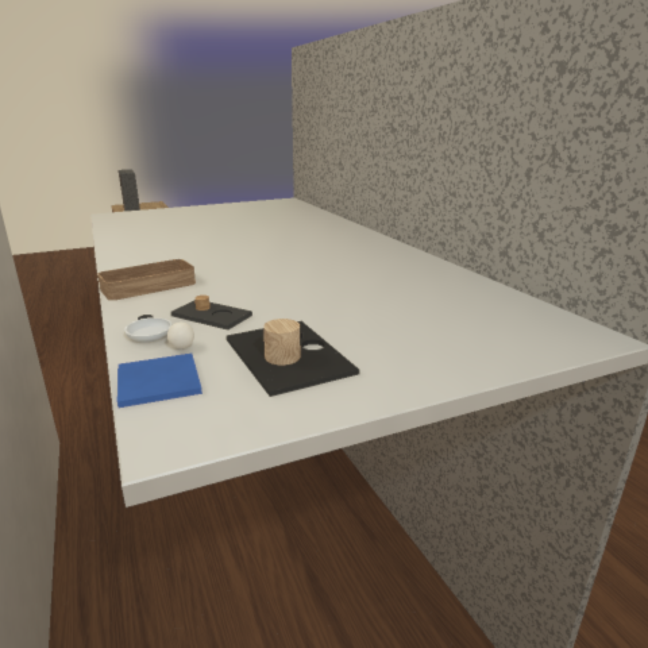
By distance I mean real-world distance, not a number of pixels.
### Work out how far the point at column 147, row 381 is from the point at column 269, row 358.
16.3 centimeters

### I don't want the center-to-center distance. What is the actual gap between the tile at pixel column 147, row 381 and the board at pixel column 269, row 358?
6.2 centimeters

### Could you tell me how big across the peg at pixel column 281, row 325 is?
5.0 centimeters

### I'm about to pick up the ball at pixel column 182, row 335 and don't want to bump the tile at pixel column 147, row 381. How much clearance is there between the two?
2.4 centimeters

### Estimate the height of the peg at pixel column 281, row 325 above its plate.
4.8 centimeters

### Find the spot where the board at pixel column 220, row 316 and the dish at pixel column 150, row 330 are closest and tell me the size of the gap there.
4.1 centimeters

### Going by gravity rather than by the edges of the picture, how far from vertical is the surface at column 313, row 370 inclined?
90°

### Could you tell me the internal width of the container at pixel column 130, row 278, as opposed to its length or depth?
7.9 centimeters

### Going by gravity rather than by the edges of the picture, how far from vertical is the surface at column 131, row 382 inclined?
90°

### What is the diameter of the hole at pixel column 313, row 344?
3.4 centimeters

